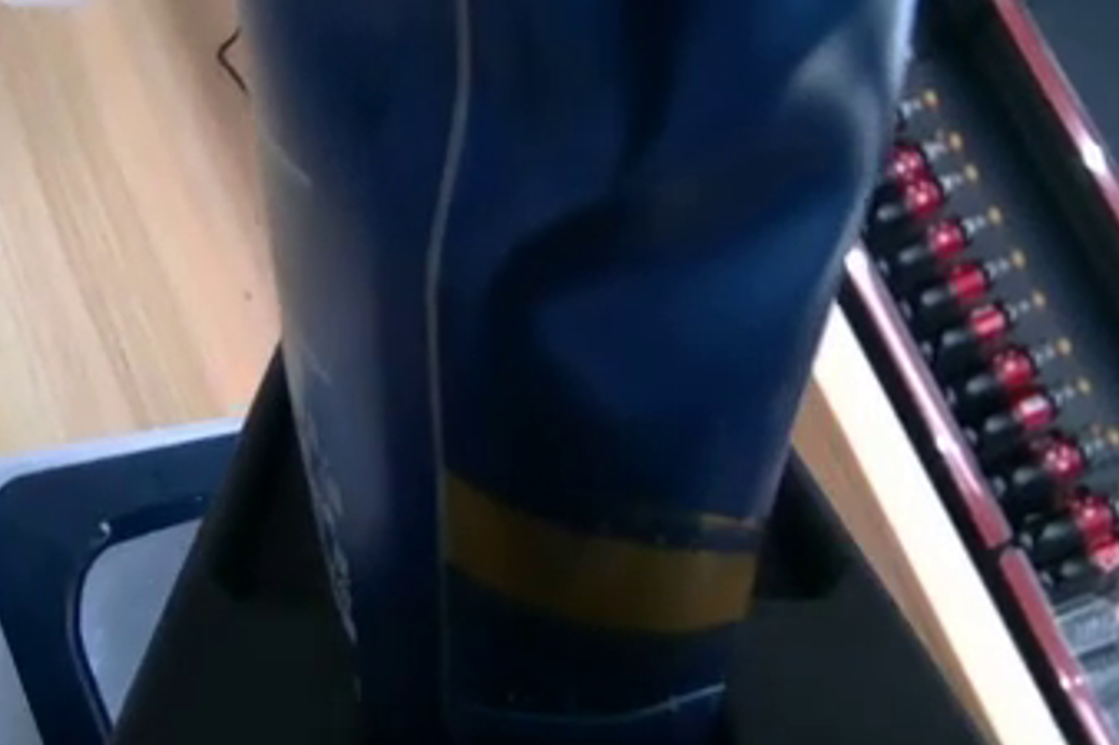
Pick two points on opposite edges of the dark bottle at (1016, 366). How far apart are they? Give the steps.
Physical span ≈ 20.1 cm
Endpoints: (952, 399), (1067, 341)
Span in the image = √((1067 − 952)² + (399 − 341)²) = 129 px
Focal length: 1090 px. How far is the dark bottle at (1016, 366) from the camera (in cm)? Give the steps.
Depth = focal length × physical span ÷ span in the image = 1090 × 20.1 ÷ 129 = 169.8 cm
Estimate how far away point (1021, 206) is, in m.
1.732
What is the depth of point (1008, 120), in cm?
175.7
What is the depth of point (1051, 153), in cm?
171.5
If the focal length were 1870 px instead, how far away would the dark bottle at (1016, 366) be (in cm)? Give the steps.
Depth = focal length × physical span ÷ span in the image = 1870 × 20.1 ÷ 129 = 291.4 cm
